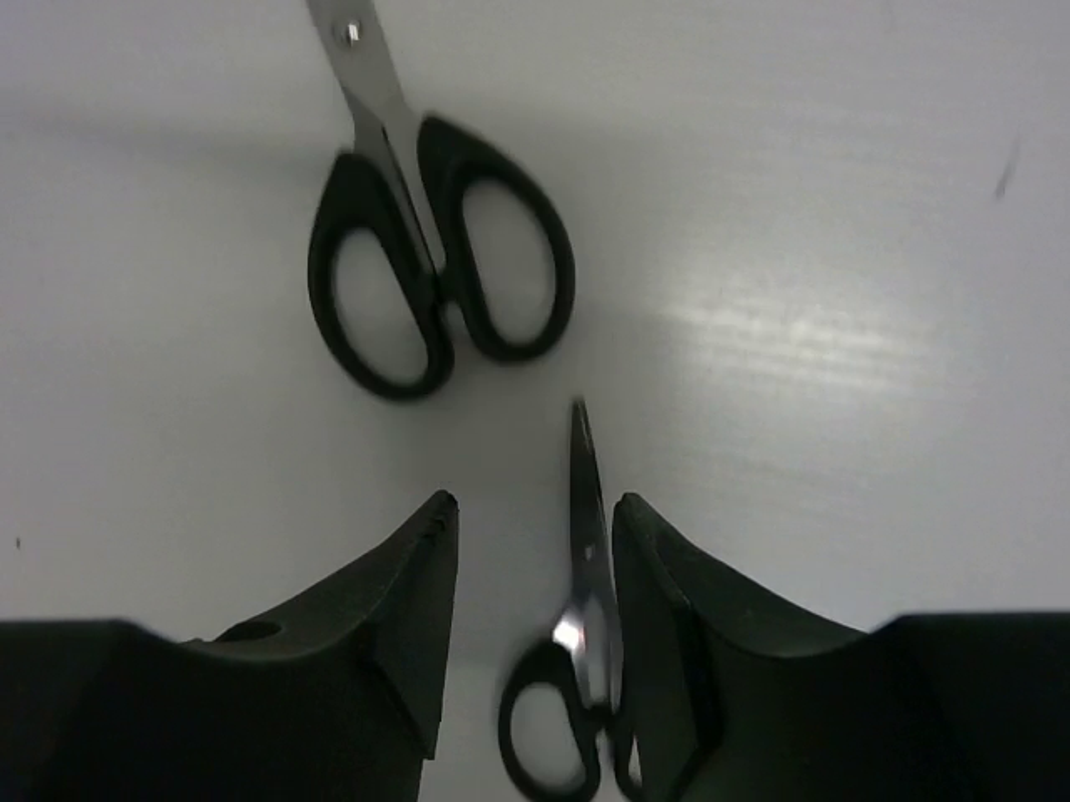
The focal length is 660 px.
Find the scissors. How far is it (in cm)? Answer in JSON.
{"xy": [398, 187], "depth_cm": 15.5}
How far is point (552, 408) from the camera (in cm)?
16.7
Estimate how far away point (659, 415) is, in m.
0.165
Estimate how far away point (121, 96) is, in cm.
16.1
